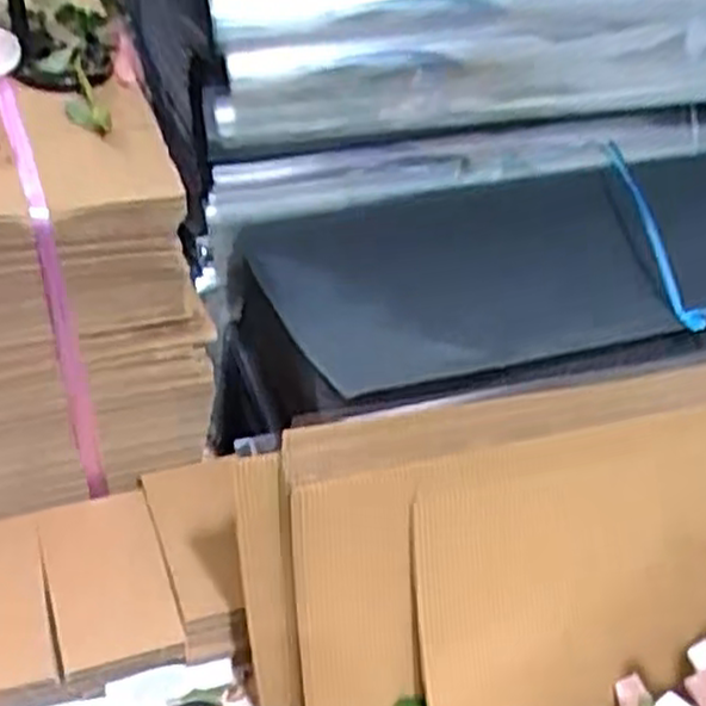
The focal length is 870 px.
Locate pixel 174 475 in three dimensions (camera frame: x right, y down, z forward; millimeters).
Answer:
(-144, 99, 694)

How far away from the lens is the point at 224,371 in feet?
2.489

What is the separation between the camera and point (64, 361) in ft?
1.959

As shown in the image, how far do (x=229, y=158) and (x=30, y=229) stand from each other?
0.190 meters

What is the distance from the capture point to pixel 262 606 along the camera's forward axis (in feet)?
1.845

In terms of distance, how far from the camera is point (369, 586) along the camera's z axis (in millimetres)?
544

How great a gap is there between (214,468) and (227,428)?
0.355ft

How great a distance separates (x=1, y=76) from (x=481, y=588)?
0.455m

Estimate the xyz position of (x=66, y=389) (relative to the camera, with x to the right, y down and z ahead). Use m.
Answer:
(-0.201, 0.027, 0.611)

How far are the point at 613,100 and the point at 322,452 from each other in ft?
1.472

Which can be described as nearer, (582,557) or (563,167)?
(582,557)

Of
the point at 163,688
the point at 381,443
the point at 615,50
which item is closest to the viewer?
the point at 381,443

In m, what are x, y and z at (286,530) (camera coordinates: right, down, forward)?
(-0.041, 0.110, 0.531)

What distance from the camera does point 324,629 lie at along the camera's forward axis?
560 mm

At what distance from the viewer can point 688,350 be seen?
24.36 inches

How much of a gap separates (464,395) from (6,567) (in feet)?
1.107

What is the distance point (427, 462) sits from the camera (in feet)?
1.728

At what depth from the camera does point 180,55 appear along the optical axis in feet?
2.027

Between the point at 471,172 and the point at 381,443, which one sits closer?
the point at 381,443

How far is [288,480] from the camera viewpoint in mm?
509

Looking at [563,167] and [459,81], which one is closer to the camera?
[459,81]

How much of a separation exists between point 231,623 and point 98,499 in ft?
0.493

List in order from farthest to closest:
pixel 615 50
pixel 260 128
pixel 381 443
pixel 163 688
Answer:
pixel 615 50 → pixel 260 128 → pixel 163 688 → pixel 381 443
